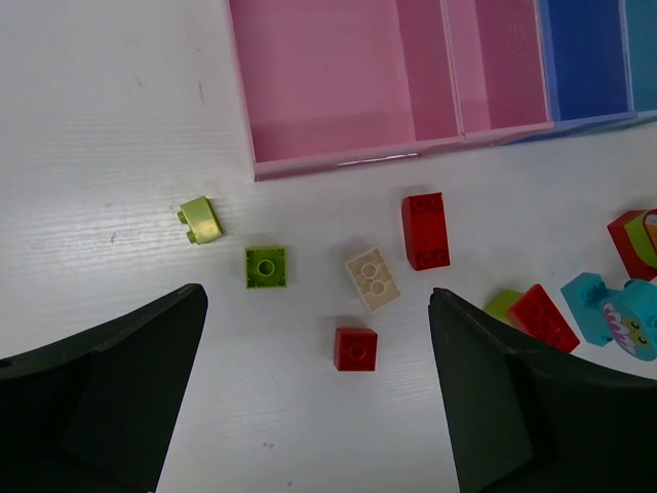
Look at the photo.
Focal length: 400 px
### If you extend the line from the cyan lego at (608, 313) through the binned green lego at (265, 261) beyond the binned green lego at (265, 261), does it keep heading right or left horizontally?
Left.

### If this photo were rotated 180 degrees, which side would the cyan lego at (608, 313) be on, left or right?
Left.

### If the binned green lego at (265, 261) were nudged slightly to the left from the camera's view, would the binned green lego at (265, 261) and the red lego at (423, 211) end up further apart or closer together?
Further apart.

